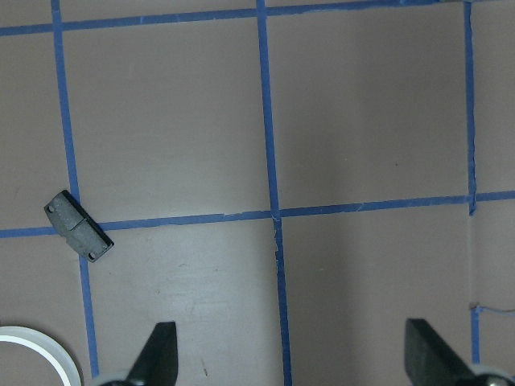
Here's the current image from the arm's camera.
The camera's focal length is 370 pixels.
What is the depth gap between the gripper fingertips and the block at pixel (x=78, y=226), along the approach direction only? 281 mm
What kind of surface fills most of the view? A flat grey surface marked with blue lines
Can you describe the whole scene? A grey surface is divided into large sections by blue lines. A small dark rectangular object lies across one of the lines on the left, and part of a white curved rim shows at the lower left. Two dark gripper fingers reach in from the bottom edge.
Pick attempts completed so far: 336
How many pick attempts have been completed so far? So far, 336 pick attempts have been completed.
For alignment with the block at pixel (x=78, y=226), is a rightward move of the end effector required? Answer yes or no. no
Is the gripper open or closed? The gripper is open, with a wide gap between its two dark fingers.
